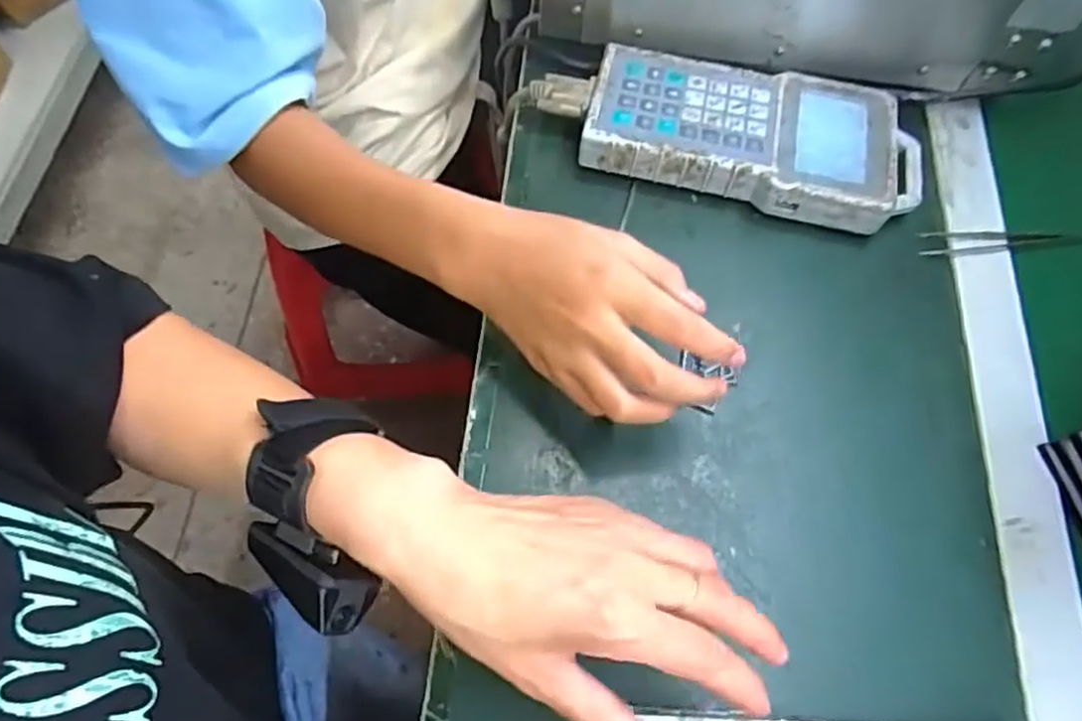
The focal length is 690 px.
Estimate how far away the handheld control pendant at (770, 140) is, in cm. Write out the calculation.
Edge pixels: (589, 104), (921, 173)
Physical size ≈ 23.4 cm
Apparent size = √((921 − 589)² + (173 − 104)²) = 339 px
Depth = focal length × physical size ÷ apparent size = 690 × 23.4 ÷ 339 = 47.6 cm
